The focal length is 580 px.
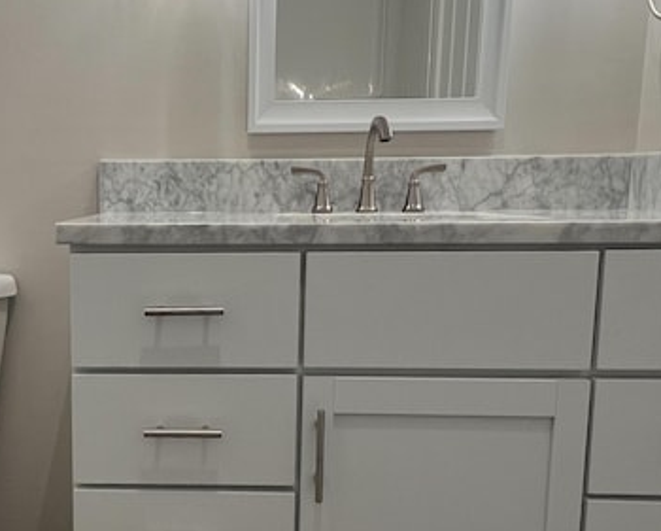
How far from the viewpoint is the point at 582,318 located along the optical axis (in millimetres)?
856

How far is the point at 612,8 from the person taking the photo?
1.30 meters

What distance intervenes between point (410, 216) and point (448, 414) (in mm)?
474

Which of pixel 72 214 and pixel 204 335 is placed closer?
pixel 204 335

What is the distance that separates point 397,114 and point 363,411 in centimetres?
68

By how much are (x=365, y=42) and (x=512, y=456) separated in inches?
33.1

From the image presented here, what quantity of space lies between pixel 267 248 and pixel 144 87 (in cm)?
59

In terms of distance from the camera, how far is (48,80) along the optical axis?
1.14 metres

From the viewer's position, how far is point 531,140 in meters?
1.31

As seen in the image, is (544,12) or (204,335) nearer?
(204,335)

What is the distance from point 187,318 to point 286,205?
502 millimetres

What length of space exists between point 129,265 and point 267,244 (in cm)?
19

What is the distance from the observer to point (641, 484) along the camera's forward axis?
0.89 metres

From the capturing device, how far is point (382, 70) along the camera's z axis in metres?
1.26

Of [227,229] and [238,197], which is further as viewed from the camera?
[238,197]

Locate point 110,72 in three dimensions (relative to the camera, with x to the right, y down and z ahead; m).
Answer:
(-0.46, -0.40, 1.16)

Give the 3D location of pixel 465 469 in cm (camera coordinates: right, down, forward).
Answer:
(18, 29, 86)

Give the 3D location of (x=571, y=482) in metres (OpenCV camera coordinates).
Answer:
(0.32, 0.30, 0.88)

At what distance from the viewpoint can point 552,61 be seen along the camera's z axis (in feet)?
4.25

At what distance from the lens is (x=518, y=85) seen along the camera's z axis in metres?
1.30

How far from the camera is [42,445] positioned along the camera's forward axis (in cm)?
121
